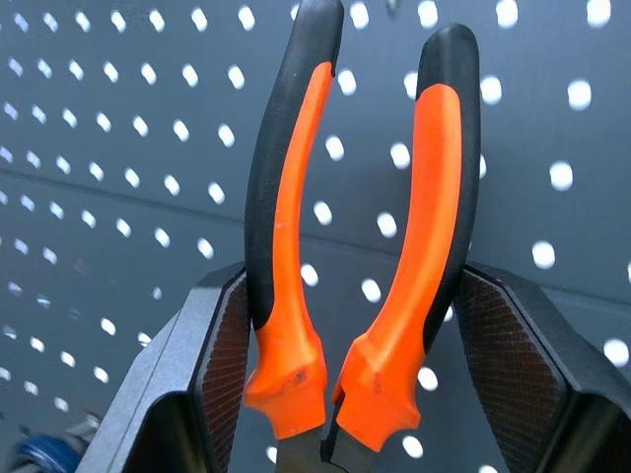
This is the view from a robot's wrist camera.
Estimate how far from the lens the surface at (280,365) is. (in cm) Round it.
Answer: Approx. 8cm.
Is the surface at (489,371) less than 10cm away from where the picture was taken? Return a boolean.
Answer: True
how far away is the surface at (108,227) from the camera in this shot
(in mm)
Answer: Approx. 171mm.
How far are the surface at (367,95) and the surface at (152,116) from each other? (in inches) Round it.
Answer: Approx. 4in.
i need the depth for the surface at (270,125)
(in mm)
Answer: Approx. 83mm.
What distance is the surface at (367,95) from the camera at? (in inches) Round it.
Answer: Approx. 5in.
